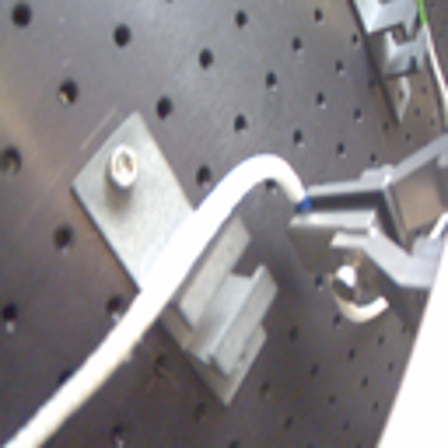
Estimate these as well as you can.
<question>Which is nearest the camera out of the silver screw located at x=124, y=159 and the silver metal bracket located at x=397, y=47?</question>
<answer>The silver screw.</answer>
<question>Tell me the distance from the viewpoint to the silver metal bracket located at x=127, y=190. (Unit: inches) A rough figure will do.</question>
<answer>Approx. 4 inches.</answer>
